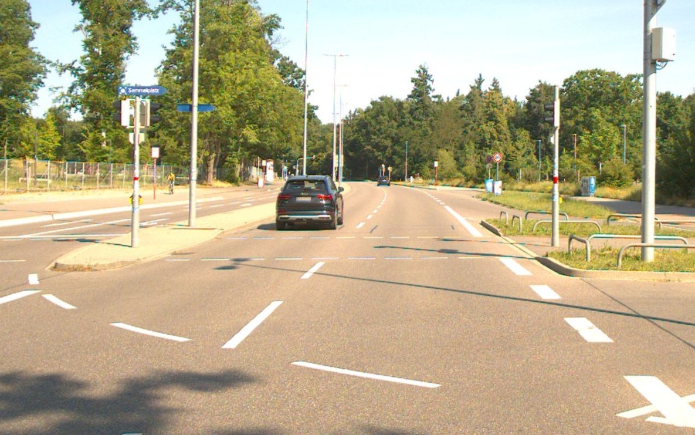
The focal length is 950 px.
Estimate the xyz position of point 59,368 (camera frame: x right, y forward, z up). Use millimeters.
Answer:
(-2270, 7818, -1132)

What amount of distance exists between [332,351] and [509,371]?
171cm

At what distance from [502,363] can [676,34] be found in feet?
31.8

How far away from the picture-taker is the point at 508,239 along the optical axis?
75.3 ft

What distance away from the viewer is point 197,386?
281 inches

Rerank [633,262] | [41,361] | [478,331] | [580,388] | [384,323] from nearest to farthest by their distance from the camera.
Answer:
[580,388] → [41,361] → [478,331] → [384,323] → [633,262]

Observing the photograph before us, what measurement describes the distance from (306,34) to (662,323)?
163 ft

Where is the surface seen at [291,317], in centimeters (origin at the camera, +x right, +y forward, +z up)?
(-60, 1039, -103)

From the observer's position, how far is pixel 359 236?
24.7 metres

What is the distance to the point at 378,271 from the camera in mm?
15445

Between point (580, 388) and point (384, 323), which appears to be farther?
point (384, 323)

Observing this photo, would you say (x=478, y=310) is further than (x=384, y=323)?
Yes

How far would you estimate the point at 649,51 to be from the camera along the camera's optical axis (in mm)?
15589

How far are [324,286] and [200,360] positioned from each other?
5.27 metres

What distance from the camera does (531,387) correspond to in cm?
690

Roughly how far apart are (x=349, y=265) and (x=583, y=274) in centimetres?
427

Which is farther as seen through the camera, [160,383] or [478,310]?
[478,310]

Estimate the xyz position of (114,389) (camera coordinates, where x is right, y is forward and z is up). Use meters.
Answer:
(-1.67, 7.07, -1.17)

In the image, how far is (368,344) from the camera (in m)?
8.76

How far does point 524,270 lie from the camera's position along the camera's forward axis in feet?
49.4

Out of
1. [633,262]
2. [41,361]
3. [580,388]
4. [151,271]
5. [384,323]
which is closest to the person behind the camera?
[580,388]

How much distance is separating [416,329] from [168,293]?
4365 mm

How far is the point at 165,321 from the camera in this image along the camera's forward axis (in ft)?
33.6
